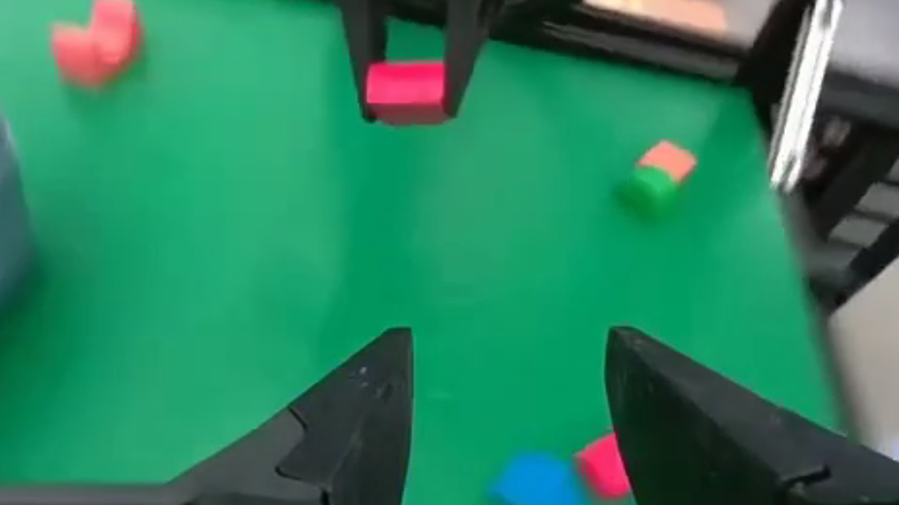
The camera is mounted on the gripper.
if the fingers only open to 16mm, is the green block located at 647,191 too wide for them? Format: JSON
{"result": true}
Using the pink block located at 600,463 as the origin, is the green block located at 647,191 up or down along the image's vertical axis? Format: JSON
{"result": "up"}
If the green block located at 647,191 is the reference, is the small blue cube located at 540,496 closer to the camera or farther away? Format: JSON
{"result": "closer"}
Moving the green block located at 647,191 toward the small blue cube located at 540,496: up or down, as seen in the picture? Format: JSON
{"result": "down"}
